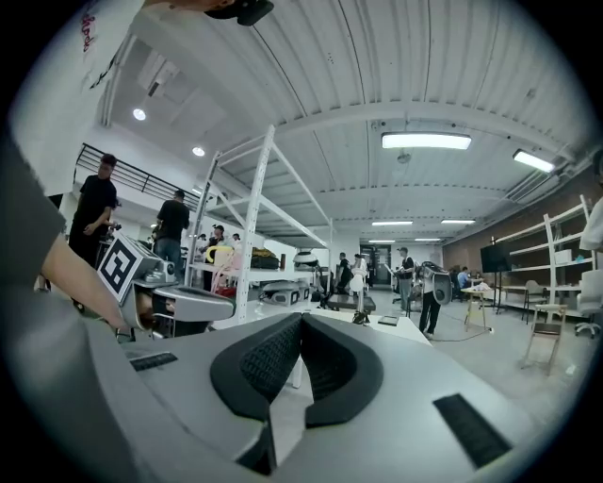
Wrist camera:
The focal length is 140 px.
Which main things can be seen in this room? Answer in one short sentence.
There are people, metal shelving racks, ceiling lights, stools, a dark screen and gripper jaws.
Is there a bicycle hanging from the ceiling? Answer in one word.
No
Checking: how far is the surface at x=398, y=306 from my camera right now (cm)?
approximately 365 centimetres
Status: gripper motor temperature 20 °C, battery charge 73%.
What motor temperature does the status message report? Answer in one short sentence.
The gripper motor temperature is 20 °C.
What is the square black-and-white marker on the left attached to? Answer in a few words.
A hand-held gripper device
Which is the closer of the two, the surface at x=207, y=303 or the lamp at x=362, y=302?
the surface at x=207, y=303
